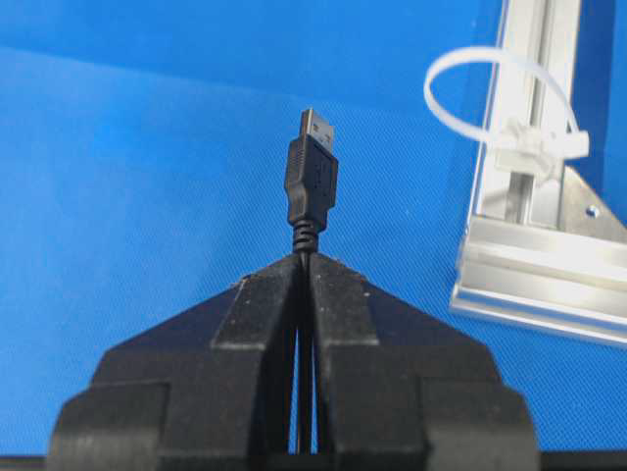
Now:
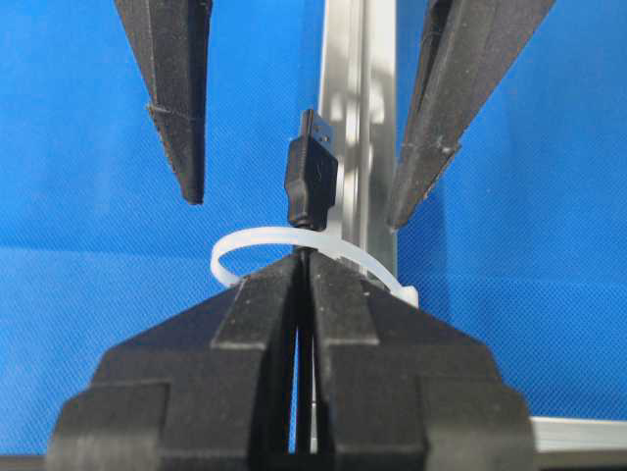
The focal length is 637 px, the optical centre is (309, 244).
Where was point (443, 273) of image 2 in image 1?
[604, 146]
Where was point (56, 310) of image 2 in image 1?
[263, 137]
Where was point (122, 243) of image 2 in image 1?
[320, 92]
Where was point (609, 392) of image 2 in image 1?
out of view
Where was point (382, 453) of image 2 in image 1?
on the gripper
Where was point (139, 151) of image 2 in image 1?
[339, 18]
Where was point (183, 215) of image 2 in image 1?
[374, 74]
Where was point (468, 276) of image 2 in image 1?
out of view
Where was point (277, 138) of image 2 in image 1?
[462, 19]
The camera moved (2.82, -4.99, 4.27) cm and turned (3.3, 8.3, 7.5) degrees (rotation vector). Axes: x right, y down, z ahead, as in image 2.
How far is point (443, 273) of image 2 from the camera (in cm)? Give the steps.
Same point in image 1: (604, 146)
Lens distortion: small
With the camera's turn undone = (604, 146) rotated by (-3.3, -8.3, -7.5) degrees = (485, 158)
Shift in y = 158 - 273 = -115 px
Pixels from centre = 158 - 244 = -86 px
Depth = (focal length * move down - pixels from centre * move ahead) / shift = (637 * (-4.99) - (-86) * 4.27) / (-115) = (-3178.63 - (-367.22)) / (-115) = -2811.41 / (-115) = 24.4 cm
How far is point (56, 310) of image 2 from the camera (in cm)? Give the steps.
Same point in image 1: (263, 137)
Lens distortion: small
With the camera's turn undone = (263, 137) rotated by (-3.3, -8.3, -7.5) degrees = (158, 185)
Shift in y = 185 - 310 = -125 px
Pixels from centre = 185 - 244 = -59 px
Depth = (focal length * move down - pixels from centre * move ahead) / shift = (637 * (-4.99) - (-59) * 4.27) / (-125) = (-3178.63 - (-251.93)) / (-125) = -2926.7 / (-125) = 23.4 cm
